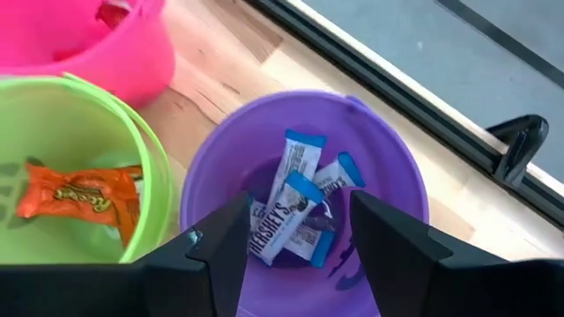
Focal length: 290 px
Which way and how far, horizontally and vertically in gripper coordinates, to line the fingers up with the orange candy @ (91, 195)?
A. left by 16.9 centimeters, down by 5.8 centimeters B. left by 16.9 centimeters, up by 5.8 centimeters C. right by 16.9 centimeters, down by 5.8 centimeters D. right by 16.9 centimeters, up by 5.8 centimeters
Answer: A
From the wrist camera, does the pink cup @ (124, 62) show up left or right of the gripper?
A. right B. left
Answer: B
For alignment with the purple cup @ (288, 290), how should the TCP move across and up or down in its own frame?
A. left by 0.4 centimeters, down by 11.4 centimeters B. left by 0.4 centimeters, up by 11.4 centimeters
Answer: A
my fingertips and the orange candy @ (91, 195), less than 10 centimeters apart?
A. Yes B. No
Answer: B
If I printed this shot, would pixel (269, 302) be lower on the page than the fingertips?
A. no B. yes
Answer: B
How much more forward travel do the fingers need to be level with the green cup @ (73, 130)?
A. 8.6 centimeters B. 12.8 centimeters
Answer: B
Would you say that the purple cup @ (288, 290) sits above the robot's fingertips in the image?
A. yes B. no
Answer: B
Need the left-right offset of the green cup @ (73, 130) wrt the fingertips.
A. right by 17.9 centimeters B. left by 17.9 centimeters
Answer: B
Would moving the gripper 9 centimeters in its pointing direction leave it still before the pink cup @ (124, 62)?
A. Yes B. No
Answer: A
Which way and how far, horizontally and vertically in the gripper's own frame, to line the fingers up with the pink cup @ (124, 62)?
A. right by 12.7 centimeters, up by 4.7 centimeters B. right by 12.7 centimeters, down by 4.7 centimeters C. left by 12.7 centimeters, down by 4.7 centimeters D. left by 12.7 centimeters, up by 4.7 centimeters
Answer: D
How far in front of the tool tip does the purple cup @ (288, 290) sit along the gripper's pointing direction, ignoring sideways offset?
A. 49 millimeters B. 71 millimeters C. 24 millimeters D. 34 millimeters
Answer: B
